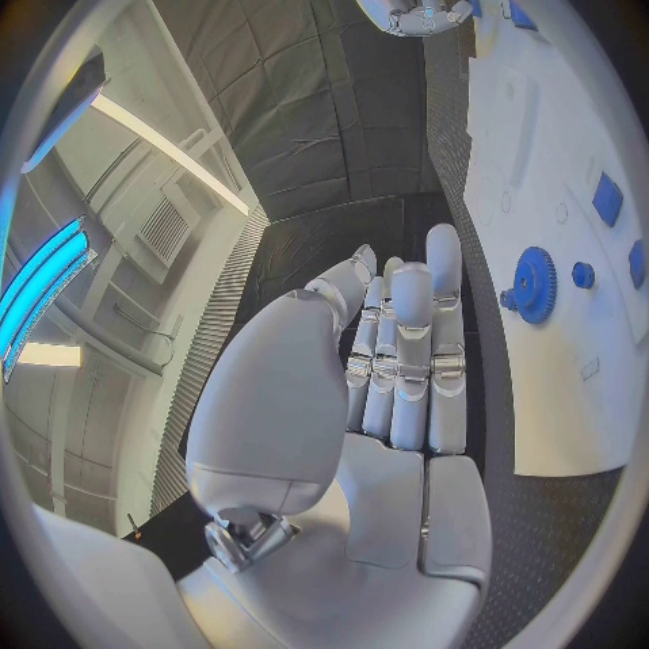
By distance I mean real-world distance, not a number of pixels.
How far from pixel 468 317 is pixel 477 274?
0.533 m

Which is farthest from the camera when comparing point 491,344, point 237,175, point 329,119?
point 237,175

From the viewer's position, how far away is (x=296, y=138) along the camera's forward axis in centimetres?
86.1

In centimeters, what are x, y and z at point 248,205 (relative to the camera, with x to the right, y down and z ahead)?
(-87.0, -109.4, 182.6)

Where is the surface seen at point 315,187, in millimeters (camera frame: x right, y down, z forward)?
(-65, -735, 1097)

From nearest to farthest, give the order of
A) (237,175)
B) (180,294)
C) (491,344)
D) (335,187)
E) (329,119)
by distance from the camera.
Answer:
(491,344), (329,119), (335,187), (180,294), (237,175)

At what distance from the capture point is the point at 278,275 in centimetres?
107.6

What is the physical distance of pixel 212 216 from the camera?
6.631ft

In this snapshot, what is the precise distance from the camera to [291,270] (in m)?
1.052

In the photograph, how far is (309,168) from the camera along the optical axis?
1002mm

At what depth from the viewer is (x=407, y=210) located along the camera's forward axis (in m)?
0.914

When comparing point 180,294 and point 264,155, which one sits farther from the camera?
point 180,294

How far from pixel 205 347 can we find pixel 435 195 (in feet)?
5.496

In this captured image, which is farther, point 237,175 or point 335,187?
point 237,175

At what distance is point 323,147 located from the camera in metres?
0.881

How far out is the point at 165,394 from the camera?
1056mm

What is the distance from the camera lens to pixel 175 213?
139.8 cm

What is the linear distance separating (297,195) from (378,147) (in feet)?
2.009

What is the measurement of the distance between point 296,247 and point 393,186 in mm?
692

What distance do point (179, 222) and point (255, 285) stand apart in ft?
4.299

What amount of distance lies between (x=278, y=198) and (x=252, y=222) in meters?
0.456

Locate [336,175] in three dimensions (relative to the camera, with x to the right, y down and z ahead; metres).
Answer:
(0.075, -0.748, 1.002)

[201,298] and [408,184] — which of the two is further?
[201,298]
